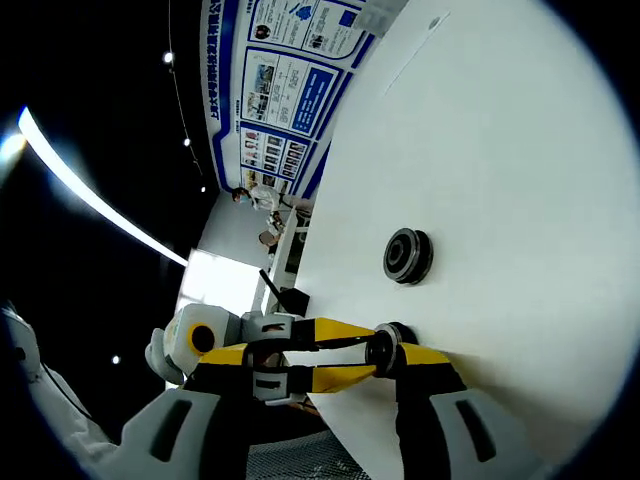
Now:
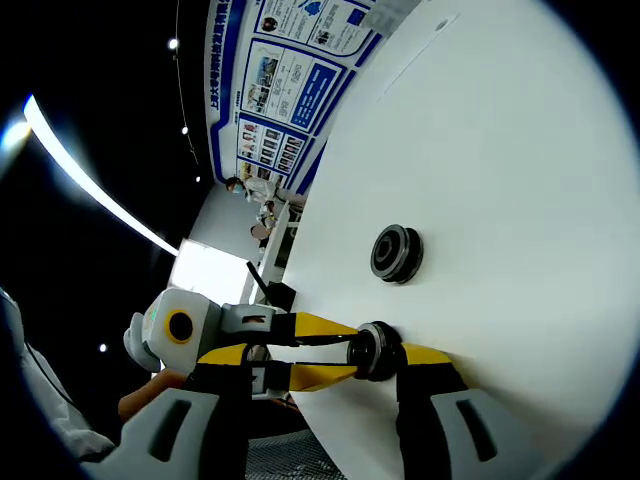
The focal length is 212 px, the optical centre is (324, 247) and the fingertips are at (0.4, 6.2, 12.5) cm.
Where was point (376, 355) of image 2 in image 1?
[393, 355]
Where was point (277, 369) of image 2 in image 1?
[299, 373]
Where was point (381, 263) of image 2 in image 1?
[394, 266]
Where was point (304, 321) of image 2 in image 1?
[323, 326]
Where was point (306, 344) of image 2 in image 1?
[325, 348]
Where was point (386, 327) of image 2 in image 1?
[401, 327]
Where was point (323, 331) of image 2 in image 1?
[341, 334]
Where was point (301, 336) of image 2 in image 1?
[320, 340]
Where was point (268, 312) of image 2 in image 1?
[287, 320]
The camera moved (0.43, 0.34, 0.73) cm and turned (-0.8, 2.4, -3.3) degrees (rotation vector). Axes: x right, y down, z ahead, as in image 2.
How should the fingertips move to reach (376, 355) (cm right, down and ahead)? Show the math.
Same point in image 1: (393, 355)
Lens distortion: too large to triangulate
Depth ≈ 11.6 cm
Right of the camera ≈ 3.2 cm
Down from the camera ≈ 6.7 cm
Offset = (right, down, depth) − fingertips = (3.2, 6.7, 11.6) − (0.4, 6.2, 12.5) = (2.8, 0.5, -0.9) cm
Between the fingers? maybe
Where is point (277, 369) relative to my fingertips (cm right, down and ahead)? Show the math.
Same point in image 1: (299, 373)
Lens distortion: too large to triangulate
Depth ≈ 13.2 cm
Right of the camera ≈ -3.4 cm
Down from the camera ≈ 8.8 cm
Offset = (right, down, depth) − fingertips = (-3.4, 8.8, 13.2) − (0.4, 6.2, 12.5) = (-3.8, 2.6, 0.7) cm
Between the fingers? no
